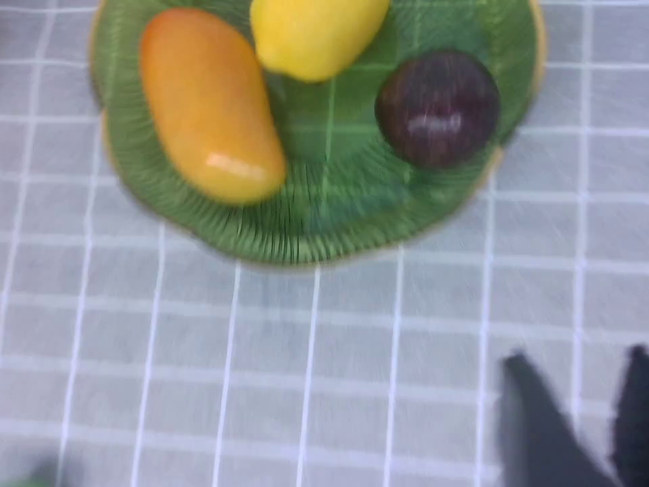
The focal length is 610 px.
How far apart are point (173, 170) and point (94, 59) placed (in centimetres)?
7.3

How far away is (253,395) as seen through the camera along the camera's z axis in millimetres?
348

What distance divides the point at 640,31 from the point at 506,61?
82mm

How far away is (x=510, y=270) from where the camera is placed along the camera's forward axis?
1.093 ft

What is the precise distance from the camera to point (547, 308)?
1.072ft

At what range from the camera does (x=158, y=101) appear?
32.7cm

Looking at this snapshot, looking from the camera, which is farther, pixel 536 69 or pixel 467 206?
pixel 467 206

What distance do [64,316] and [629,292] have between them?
323mm

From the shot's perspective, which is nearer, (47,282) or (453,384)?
(453,384)

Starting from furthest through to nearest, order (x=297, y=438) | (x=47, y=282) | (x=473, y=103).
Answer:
(x=47, y=282) > (x=297, y=438) > (x=473, y=103)

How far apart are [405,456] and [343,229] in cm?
12.8

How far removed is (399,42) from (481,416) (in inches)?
8.59

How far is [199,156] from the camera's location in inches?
12.49

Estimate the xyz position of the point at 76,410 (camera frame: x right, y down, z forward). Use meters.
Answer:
(-0.146, 0.099, 0.366)

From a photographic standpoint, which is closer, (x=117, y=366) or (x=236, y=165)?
(x=236, y=165)

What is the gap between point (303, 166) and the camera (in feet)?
1.190

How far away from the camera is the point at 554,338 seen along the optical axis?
1.063 feet

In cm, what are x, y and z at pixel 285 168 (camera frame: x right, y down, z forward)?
(-2.3, -4.4, 36.3)

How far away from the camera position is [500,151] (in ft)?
1.026

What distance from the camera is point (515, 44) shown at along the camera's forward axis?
1.051 feet

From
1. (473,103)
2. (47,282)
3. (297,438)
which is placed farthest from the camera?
(47,282)

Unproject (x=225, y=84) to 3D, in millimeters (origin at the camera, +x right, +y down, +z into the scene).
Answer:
(-51, -81, 317)

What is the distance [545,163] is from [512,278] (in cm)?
6.7
